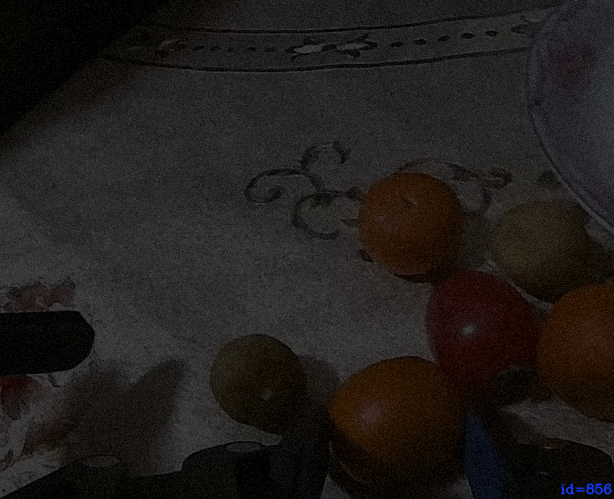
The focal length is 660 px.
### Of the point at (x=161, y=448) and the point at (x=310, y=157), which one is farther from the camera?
That's the point at (x=310, y=157).

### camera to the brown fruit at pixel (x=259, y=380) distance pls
It's about 16.7 cm away.

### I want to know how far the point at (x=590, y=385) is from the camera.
Roughly 13.7 cm from the viewpoint.

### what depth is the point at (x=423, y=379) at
13.3 cm from the camera.

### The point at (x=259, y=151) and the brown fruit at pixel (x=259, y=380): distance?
It comes to 11.2 cm.

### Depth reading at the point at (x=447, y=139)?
That's 23.0 cm.

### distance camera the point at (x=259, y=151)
It's 25.3 cm away.

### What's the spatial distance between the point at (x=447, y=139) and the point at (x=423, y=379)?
I'd say 12.1 cm.

